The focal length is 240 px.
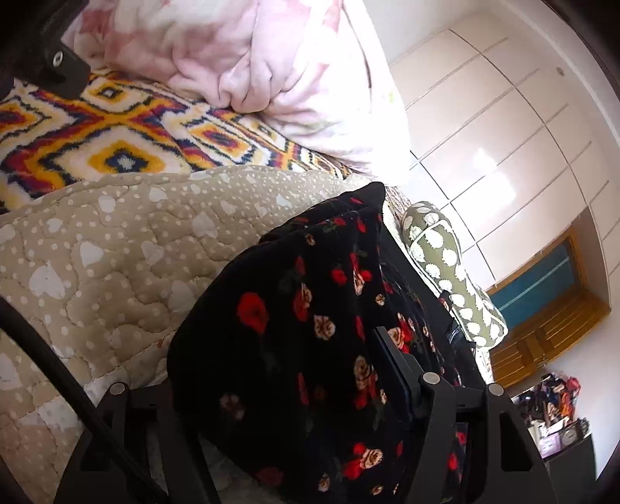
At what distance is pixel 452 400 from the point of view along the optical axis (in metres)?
0.058

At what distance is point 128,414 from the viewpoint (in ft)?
0.148

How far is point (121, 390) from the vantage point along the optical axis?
52 mm

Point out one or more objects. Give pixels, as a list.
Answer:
- beige quilted bedspread [116, 252]
- wooden door [542, 329]
- cluttered shelf [554, 411]

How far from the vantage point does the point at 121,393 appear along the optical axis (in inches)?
1.97

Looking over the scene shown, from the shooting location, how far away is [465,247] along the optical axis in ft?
5.758

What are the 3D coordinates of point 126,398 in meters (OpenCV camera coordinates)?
(-0.056, 0.041, 0.048)

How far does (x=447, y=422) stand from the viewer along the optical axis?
49mm

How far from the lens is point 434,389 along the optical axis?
6.6 cm

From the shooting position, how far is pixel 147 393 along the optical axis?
0.056 m
